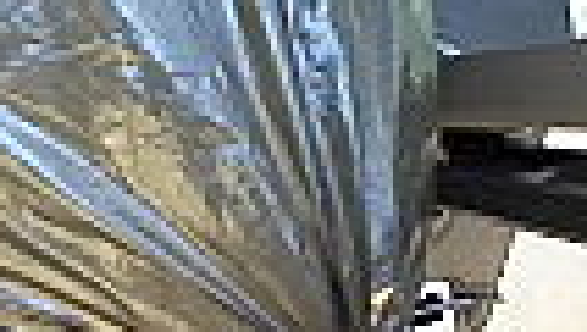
estimated 3D distance, the spot at <163, 290> to the spot at <279, 58>:
6.7cm
estimated 3D distance, the spot at <456, 13> to the spot at <312, 257>:
42.8cm
estimated 3D distance, the spot at <207, 296> to the spot at <445, 301>:
46.3cm
closest to lens, the spot at <207, 296> or the spot at <445, 301>:
The spot at <207, 296>
depth to the spot at <279, 58>:
13.3cm
the spot at <285, 312> depth (from camera):
12.3cm
nearer to lens (the spot at <312, 257> / the spot at <456, 13>):
The spot at <312, 257>
depth reading for the spot at <163, 290>:
12.5cm
